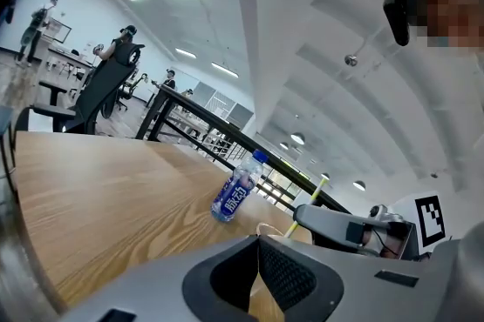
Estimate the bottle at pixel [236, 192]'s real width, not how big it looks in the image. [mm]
I'd estimate 66 mm.
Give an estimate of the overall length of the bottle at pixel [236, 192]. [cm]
About 21.2 cm.
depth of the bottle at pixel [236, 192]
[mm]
Close to 324 mm.
